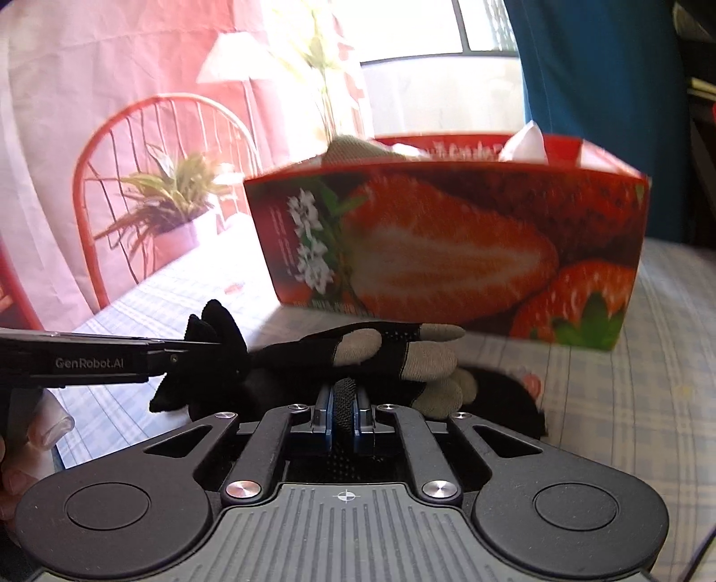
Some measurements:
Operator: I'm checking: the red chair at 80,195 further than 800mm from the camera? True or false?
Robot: False.
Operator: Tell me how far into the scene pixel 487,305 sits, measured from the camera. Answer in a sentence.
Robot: I'd say 223mm.
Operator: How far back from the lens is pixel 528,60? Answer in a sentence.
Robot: It's roughly 320mm from the lens.
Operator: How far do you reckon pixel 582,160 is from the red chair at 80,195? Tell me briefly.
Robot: Straight line: 675mm.
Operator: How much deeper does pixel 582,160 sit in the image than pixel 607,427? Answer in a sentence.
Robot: It's 116mm farther away.
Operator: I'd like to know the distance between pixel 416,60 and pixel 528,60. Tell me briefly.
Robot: 1647mm
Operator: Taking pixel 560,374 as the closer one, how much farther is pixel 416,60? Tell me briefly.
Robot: 1322mm behind.
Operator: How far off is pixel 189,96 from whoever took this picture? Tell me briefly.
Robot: About 483mm.
